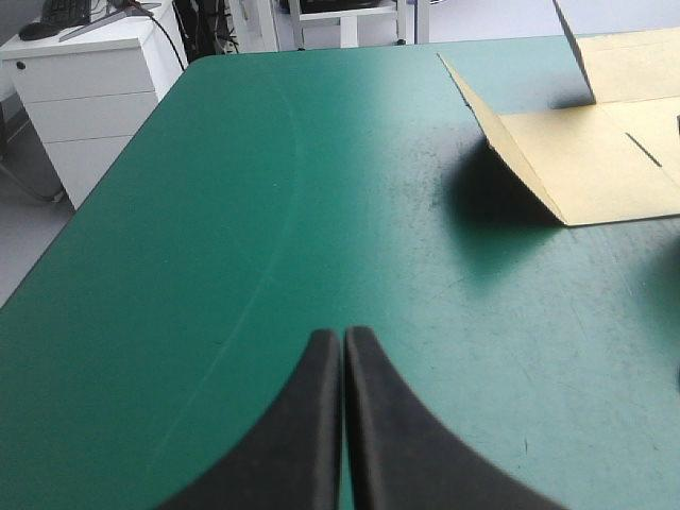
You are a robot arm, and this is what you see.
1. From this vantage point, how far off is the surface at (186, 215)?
0.458 m.
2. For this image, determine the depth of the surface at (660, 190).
0.425 m.
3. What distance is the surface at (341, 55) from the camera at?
0.709 m.
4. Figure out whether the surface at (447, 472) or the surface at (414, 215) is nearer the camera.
The surface at (447, 472).
